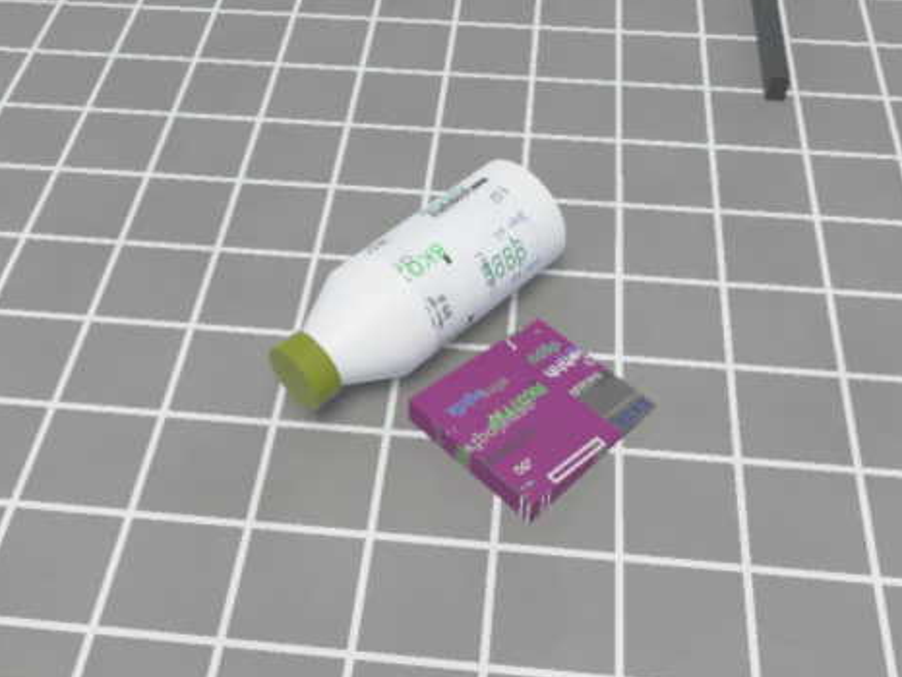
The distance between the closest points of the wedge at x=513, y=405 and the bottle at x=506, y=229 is 1.0 cm.
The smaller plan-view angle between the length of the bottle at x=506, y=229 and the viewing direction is 46 deg.
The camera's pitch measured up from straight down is 38 deg.
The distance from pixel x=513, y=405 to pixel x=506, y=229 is 7.4 cm.
